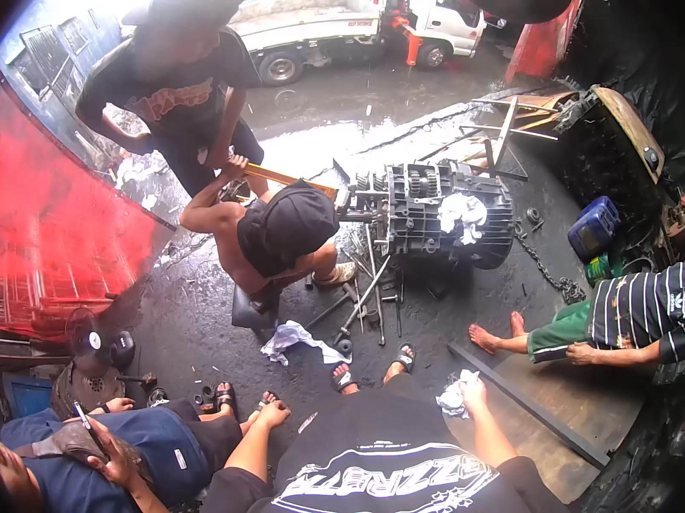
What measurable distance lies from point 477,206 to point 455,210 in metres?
0.124

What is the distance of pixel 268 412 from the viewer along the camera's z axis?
0.583 meters

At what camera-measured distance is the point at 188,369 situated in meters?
1.341

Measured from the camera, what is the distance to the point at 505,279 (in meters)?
1.583

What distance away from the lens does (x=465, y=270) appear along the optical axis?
61.29 inches

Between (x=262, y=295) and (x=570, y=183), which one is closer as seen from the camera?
(x=262, y=295)

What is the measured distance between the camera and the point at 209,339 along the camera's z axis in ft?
4.614

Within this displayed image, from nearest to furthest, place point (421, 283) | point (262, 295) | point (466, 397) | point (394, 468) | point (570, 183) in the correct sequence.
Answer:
1. point (394, 468)
2. point (466, 397)
3. point (262, 295)
4. point (421, 283)
5. point (570, 183)

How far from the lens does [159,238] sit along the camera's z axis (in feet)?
5.536

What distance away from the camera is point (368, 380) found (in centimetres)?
138.0

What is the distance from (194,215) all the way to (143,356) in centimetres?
132.4

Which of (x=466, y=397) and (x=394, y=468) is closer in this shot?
(x=394, y=468)

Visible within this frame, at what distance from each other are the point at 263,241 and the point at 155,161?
143.62 inches

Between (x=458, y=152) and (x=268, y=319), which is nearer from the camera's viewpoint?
(x=268, y=319)

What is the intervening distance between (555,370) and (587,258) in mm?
1244

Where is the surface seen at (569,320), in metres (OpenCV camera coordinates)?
(1.031, 0.282, 0.830)

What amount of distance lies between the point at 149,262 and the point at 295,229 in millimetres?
1893

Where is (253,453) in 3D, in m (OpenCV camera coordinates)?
(-0.176, 0.388, 0.388)

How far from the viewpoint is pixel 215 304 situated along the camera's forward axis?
4.874ft

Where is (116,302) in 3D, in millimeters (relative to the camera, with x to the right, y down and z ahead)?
(-1708, 334, 1415)

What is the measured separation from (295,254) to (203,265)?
3.768 feet

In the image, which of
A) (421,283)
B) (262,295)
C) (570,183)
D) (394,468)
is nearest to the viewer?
(394,468)

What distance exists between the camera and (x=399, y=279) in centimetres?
152.8
